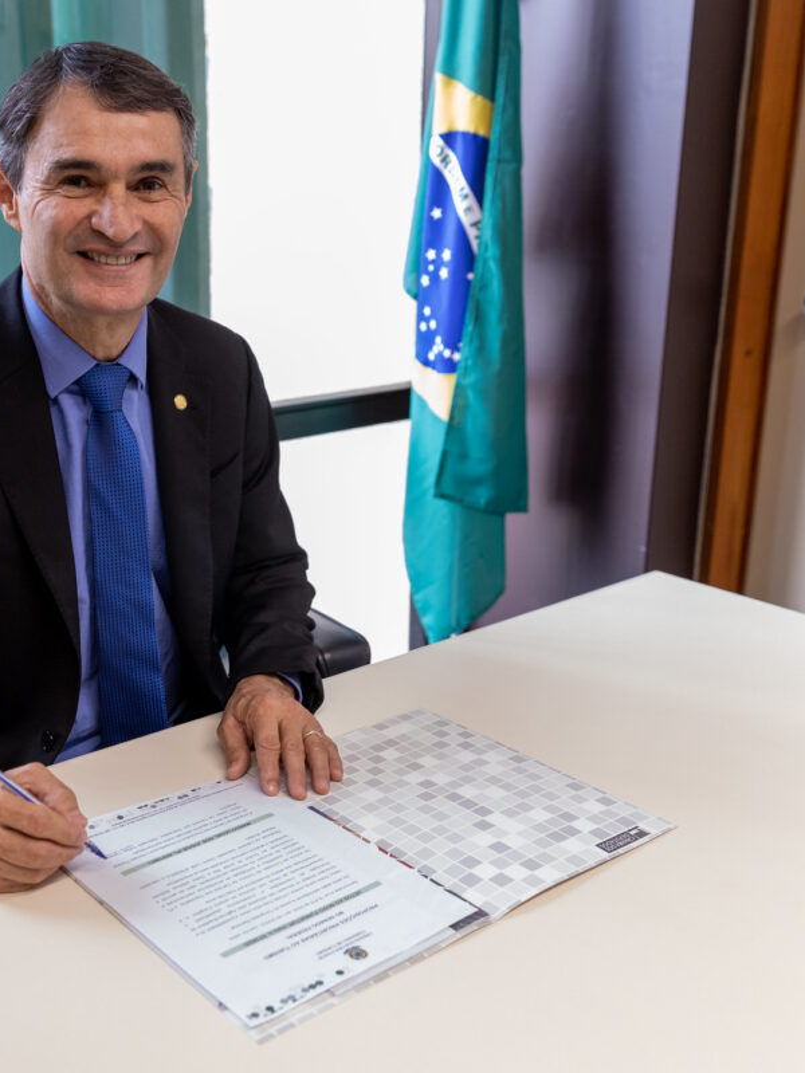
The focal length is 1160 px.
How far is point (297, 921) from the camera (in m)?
0.942
